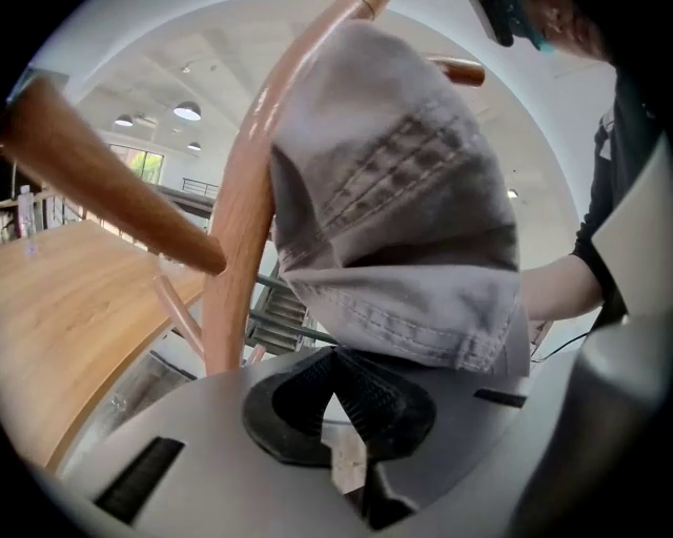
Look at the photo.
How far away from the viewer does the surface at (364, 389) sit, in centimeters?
7 cm

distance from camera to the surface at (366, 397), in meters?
0.07 m

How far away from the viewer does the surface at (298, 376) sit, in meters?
0.07 m

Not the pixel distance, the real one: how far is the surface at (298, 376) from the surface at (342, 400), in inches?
2 in

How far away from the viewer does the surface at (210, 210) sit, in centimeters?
47 cm

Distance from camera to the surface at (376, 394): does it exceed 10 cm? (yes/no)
No

